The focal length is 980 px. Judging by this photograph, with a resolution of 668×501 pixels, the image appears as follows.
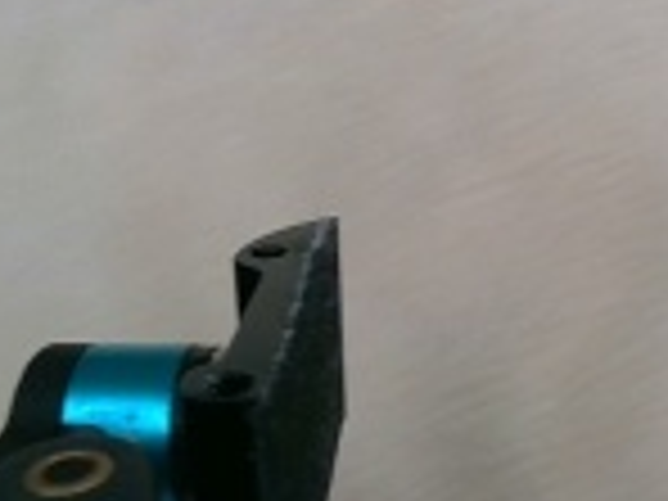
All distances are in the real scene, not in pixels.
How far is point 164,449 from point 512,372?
0.10m

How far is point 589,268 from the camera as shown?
17.3 centimetres

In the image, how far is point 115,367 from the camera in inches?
3.21

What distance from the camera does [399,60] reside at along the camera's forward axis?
0.664ft

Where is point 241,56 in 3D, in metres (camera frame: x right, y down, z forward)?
(-0.019, -0.040, 0.208)

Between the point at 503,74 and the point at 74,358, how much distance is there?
135mm

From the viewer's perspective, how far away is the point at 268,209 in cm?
18.8

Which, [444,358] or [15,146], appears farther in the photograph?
[15,146]

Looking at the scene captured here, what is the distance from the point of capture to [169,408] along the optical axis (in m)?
0.08

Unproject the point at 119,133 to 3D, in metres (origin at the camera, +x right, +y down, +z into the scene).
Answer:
(-0.042, -0.023, 0.202)

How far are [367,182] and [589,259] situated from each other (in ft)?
0.14

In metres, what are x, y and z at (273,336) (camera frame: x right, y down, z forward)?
(-0.005, 0.007, 0.081)

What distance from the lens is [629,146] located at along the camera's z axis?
0.608ft

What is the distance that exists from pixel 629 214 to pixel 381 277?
0.05 meters

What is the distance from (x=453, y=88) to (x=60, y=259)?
83mm

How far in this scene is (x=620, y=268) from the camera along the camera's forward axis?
17.2cm

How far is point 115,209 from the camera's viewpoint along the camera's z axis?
19.3cm

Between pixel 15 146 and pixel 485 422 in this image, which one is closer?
pixel 485 422

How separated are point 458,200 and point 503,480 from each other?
0.05 m

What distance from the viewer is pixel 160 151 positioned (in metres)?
0.20
